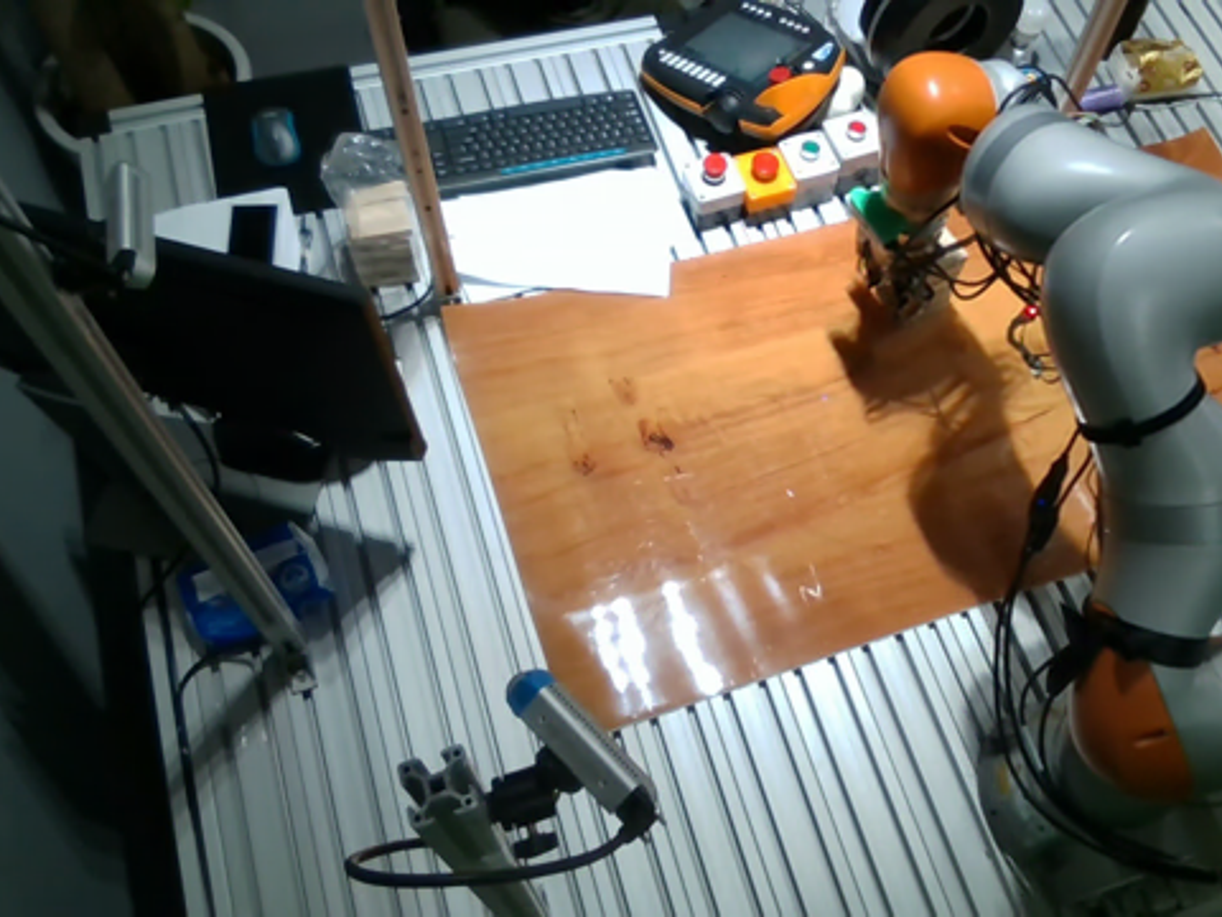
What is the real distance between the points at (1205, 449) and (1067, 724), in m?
0.265
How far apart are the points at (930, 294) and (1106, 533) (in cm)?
55.8
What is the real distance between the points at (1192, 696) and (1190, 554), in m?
0.119
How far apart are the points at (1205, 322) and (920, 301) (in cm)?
60.0
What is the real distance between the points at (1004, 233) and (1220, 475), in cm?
30.1
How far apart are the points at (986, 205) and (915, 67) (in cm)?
20.3
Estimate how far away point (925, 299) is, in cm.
147.2
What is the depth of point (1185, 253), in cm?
88.0
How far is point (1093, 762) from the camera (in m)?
0.976
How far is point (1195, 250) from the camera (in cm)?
88.1
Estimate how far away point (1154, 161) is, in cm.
100.7
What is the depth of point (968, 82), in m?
1.184
